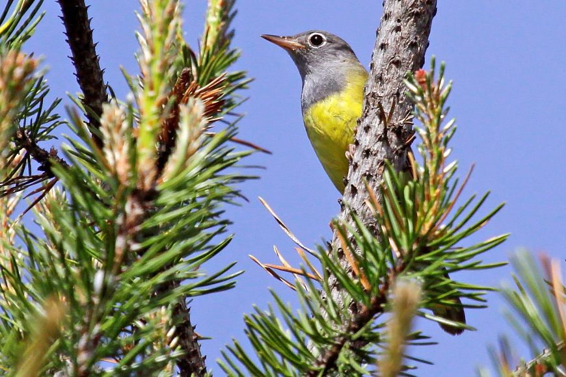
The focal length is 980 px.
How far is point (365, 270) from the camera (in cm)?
19.0
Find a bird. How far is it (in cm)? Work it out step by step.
Location: (336, 113)
Endpoints: (300, 32), (453, 334)
Span in pixels = √((453 - 300)² + (334 - 32)²) = 339 px
Physical span ≈ 12.3 cm
Distance from the camera = focal length · physical span / span in pixels = 980 · 12.3 / 339 = 35.6 cm
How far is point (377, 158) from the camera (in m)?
0.240
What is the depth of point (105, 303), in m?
0.176
